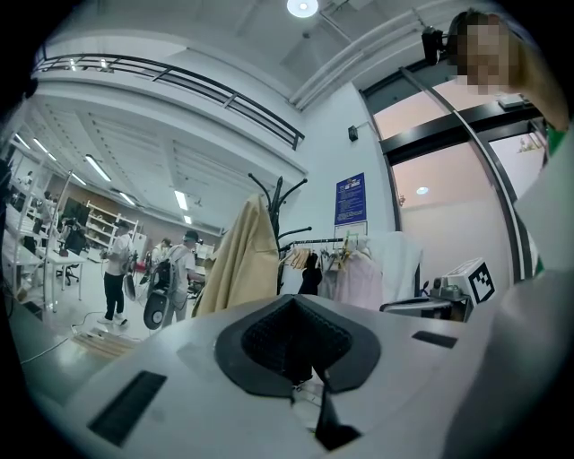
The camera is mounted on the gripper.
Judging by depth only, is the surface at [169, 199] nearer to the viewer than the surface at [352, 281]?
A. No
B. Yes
A.
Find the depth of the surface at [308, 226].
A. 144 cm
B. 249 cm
A.
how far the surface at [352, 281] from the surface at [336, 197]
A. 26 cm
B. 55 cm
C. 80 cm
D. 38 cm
C.
